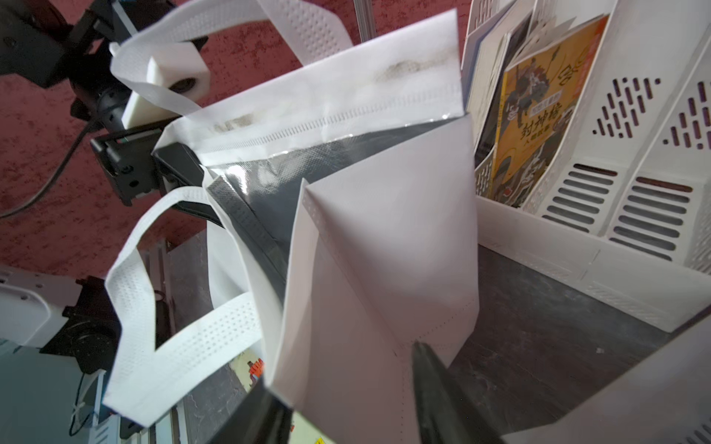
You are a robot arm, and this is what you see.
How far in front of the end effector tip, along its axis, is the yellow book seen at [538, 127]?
28.6 centimeters
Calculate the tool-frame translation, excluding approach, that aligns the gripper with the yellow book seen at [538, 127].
24.7 centimeters right; 4.1 centimeters up
